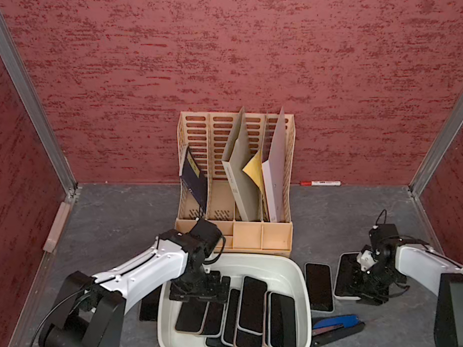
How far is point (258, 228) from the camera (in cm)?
102.6
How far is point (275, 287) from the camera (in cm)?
98.9
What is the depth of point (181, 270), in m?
0.650
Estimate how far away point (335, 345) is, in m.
0.889
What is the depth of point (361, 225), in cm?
114.5
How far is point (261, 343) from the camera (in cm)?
87.6
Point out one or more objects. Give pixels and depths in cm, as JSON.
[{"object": "beige plastic file organizer", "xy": [237, 233], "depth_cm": 104.3}]
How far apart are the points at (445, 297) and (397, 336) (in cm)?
43.5
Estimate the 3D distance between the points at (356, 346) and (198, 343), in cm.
38.7
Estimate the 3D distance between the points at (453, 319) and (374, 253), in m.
0.340
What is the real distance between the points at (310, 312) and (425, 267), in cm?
30.9
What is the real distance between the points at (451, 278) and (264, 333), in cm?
46.5
